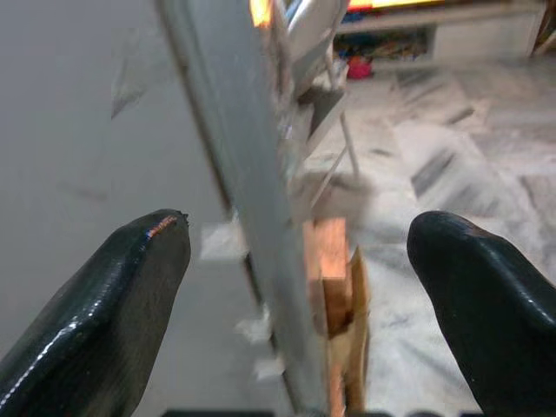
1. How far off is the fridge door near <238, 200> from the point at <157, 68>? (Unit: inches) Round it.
4 inches.
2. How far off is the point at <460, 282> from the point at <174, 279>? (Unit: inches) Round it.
3 inches.
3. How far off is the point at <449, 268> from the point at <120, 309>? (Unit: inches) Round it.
3 inches.
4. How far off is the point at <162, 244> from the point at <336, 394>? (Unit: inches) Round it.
31 inches.
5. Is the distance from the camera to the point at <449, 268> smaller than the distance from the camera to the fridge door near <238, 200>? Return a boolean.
True
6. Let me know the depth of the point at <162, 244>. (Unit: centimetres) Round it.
8 centimetres.
